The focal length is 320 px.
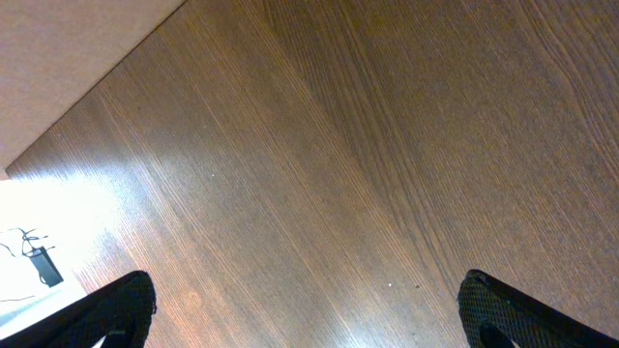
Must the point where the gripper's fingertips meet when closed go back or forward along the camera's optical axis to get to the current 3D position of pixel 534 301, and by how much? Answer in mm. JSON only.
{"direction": "back", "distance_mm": 23}

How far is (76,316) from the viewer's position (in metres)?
0.066

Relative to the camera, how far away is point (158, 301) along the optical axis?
1.222ft

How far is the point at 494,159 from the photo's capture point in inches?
10.55

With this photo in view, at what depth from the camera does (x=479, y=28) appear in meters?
0.255

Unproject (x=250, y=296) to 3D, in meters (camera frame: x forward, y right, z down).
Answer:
(0.343, -0.066, 0.133)

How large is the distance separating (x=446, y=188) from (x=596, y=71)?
0.469 feet

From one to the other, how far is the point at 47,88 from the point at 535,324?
39.6cm

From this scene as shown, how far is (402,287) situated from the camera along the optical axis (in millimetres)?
304

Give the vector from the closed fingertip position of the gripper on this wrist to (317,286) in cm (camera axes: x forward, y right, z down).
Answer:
(22.8, 0.8, 8.1)

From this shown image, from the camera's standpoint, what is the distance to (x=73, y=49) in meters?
0.273

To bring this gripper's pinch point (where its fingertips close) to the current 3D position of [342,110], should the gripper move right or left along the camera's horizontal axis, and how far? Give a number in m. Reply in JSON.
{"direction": "right", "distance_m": 0.031}

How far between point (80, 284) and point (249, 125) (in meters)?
0.310

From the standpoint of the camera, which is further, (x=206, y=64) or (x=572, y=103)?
(x=206, y=64)

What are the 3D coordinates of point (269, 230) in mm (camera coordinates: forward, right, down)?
(325, -43, 57)

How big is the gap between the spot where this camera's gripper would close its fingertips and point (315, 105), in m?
0.222

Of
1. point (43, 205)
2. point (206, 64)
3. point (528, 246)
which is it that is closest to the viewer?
point (528, 246)

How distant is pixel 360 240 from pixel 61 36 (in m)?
0.311

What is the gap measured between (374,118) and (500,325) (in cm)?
22.6

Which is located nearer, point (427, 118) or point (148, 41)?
point (427, 118)

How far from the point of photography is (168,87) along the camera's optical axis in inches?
12.76

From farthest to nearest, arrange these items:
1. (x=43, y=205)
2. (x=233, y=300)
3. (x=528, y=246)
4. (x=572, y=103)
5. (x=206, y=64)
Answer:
(x=43, y=205), (x=233, y=300), (x=206, y=64), (x=528, y=246), (x=572, y=103)

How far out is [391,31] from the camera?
0.270m

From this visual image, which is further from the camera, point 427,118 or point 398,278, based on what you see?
point 398,278

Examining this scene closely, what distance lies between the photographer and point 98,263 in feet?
1.257

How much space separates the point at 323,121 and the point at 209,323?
0.265 m

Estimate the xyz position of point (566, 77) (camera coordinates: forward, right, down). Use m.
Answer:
(0.247, 0.204, -0.077)
